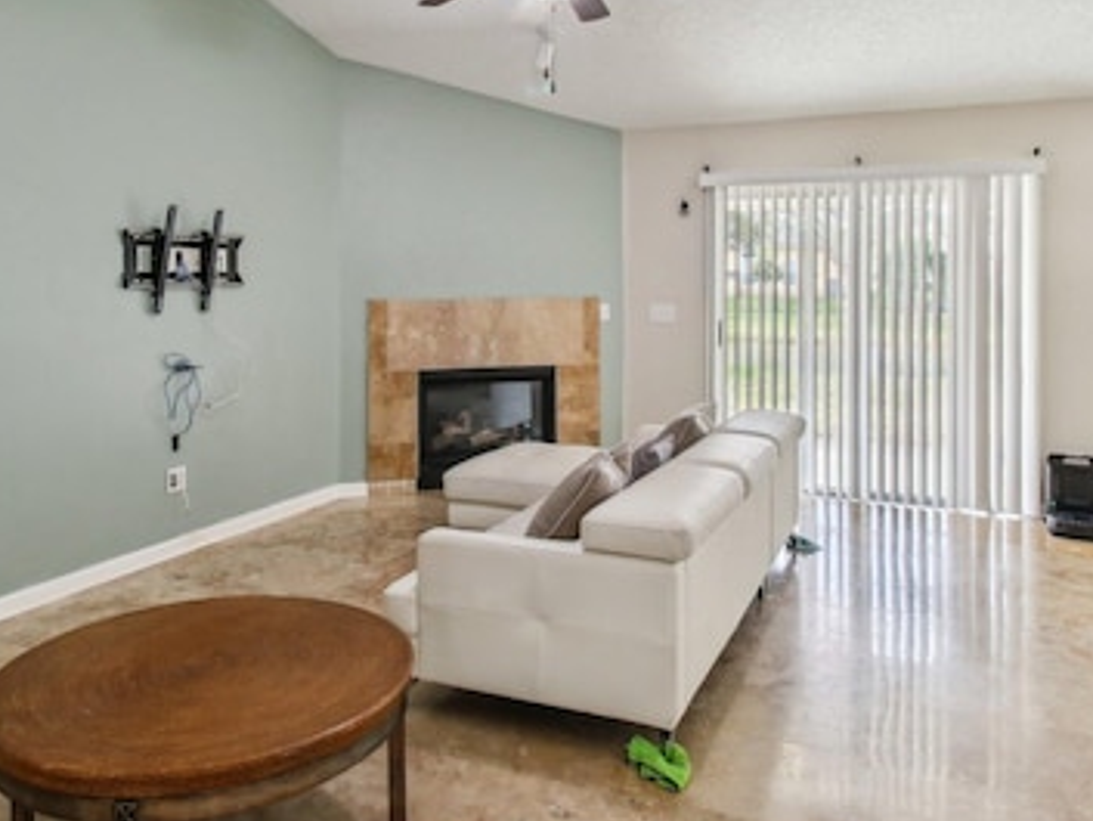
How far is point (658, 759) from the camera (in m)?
2.447
